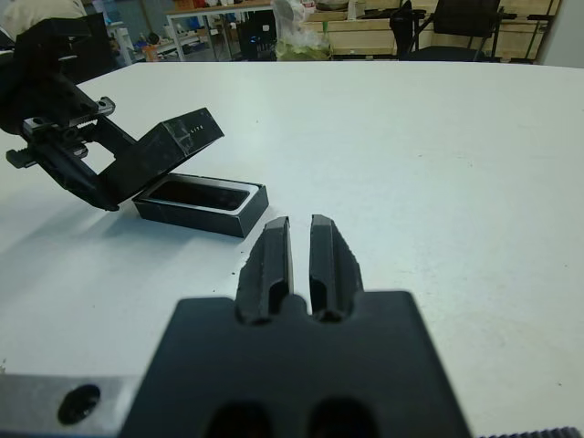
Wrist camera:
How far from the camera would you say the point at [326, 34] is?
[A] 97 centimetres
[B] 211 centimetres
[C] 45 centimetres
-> B
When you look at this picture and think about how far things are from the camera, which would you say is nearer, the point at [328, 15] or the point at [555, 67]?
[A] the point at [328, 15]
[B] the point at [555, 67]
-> B
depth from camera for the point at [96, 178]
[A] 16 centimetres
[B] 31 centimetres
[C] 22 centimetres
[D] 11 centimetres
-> C
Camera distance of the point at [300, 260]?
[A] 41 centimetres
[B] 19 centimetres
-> B
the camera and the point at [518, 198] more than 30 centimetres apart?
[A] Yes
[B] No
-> B
